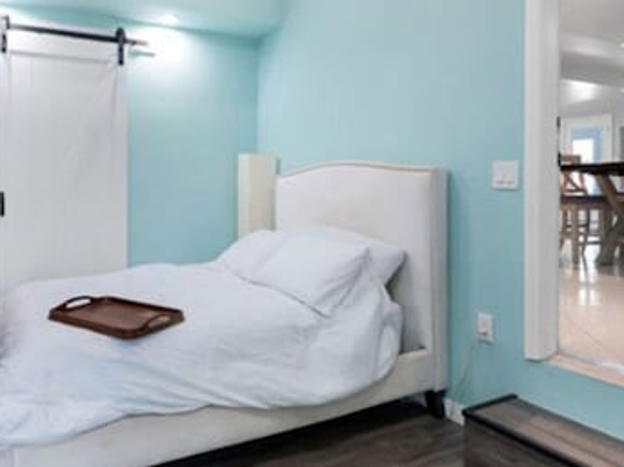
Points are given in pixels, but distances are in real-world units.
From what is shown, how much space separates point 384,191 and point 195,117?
1.86 m

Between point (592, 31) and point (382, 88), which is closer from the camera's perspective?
point (382, 88)

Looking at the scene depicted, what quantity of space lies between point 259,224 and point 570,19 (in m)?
4.14

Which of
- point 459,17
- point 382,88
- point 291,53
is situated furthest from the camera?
point 291,53

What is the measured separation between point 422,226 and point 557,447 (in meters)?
1.01

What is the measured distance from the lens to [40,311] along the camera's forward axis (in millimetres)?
1924

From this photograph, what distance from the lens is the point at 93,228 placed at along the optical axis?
3319 millimetres

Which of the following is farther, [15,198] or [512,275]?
[15,198]

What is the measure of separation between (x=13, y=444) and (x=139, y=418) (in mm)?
406

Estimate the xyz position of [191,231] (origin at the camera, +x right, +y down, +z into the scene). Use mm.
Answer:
(-990, -21, 3839)

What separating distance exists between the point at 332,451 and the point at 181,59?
2.92m

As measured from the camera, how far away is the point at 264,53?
3.93 metres

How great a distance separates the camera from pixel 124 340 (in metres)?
1.66

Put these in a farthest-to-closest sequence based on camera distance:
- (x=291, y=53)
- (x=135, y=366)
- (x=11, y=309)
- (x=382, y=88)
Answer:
1. (x=291, y=53)
2. (x=382, y=88)
3. (x=11, y=309)
4. (x=135, y=366)

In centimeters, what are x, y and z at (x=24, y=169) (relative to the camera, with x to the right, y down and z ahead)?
(-195, -43, 301)

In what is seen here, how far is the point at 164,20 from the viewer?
133 inches

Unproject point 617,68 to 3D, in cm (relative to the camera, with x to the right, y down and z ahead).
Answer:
(418, -235, 739)

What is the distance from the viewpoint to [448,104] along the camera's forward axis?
98.8 inches

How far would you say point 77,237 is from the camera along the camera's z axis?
3.25 m

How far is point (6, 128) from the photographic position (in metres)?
2.91

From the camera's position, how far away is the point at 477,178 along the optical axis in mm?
2410

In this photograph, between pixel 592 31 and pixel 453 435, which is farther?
pixel 592 31

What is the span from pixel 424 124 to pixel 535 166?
0.66m
